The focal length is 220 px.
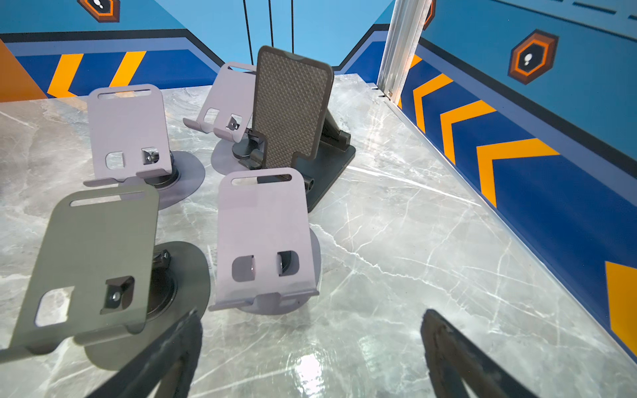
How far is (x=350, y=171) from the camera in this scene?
270mm

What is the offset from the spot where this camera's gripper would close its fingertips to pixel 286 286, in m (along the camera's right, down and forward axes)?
(-0.016, 0.002, 0.040)

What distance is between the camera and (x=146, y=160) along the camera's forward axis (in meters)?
0.197

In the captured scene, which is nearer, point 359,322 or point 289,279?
point 289,279

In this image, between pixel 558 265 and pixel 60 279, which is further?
pixel 558 265

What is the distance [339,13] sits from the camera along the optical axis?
37.6 cm

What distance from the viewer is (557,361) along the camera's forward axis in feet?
0.513

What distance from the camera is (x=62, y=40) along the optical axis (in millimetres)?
317

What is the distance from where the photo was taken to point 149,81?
376mm

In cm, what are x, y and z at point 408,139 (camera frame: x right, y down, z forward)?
(13.7, -7.1, 31.4)

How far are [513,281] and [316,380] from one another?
0.601ft

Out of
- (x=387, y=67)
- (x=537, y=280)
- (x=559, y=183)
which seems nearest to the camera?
(x=537, y=280)

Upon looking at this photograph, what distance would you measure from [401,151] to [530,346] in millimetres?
211

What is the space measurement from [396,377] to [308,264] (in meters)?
0.092

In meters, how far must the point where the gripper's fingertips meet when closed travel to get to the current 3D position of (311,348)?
0.076

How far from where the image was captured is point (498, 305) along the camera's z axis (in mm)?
178

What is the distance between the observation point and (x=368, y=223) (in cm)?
22.2

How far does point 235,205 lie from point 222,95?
5.49 inches

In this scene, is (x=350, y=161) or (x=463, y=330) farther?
(x=350, y=161)

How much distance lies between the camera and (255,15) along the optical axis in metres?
0.352

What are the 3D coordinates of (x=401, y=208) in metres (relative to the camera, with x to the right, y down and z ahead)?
(0.095, 0.014, 0.237)

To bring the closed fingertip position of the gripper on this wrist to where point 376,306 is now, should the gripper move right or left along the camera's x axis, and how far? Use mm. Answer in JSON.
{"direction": "right", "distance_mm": 49}

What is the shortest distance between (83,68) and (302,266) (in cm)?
46.0

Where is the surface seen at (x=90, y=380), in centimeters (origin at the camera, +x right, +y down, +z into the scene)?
(-13.7, 10.8, 13.8)

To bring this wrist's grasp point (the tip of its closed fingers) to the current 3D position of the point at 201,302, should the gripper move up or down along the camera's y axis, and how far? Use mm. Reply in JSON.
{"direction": "down", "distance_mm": 26}

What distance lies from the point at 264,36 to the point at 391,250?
37.2 centimetres

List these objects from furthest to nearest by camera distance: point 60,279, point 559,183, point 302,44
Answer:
1. point 302,44
2. point 559,183
3. point 60,279
